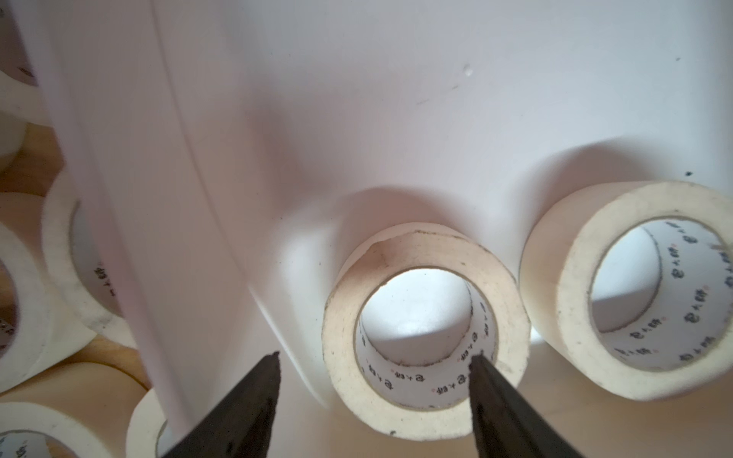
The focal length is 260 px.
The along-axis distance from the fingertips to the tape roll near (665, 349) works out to 4.2 centimetres.
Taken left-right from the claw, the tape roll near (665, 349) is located 17.7 centimetres to the right.
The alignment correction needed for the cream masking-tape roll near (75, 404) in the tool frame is 18.1 centimetres to the left and 7.7 centimetres down.
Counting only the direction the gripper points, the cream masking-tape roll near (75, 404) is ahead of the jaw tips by 3.1 centimetres.
